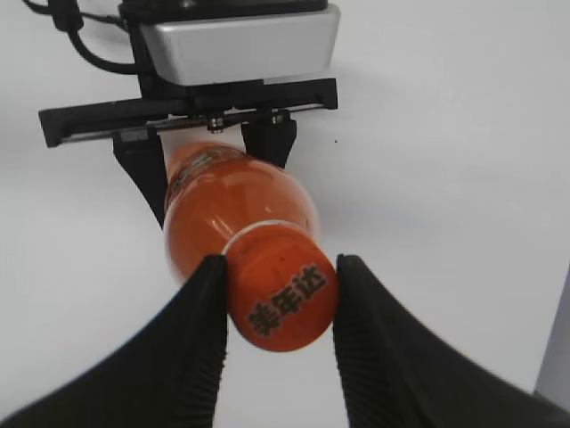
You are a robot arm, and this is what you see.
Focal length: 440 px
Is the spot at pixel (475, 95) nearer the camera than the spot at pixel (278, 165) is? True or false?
False.

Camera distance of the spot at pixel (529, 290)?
43.4 cm.

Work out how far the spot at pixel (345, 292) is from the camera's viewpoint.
10.2 cm.

